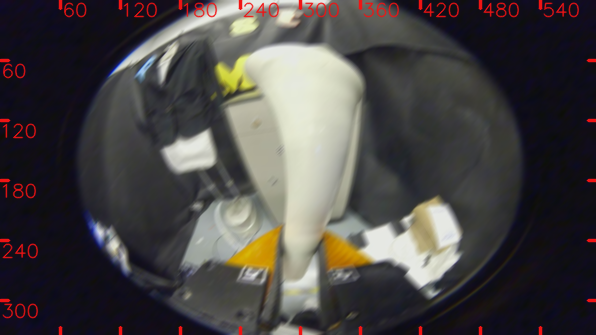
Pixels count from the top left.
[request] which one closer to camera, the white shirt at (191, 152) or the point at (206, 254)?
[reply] white shirt at (191, 152)
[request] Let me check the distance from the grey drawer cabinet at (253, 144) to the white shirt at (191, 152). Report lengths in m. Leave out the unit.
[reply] 0.304
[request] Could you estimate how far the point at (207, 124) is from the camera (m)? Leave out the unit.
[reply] 0.500
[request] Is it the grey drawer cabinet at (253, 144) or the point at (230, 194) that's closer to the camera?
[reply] grey drawer cabinet at (253, 144)
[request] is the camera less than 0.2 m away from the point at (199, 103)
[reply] no
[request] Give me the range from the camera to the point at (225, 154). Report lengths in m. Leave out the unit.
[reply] 0.978
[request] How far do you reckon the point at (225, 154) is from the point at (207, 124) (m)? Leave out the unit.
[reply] 0.514
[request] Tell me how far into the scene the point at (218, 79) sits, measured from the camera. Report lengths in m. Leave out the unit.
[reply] 0.456
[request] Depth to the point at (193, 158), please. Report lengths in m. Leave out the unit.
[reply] 0.543
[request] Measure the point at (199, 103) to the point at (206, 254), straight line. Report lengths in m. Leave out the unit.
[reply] 1.342
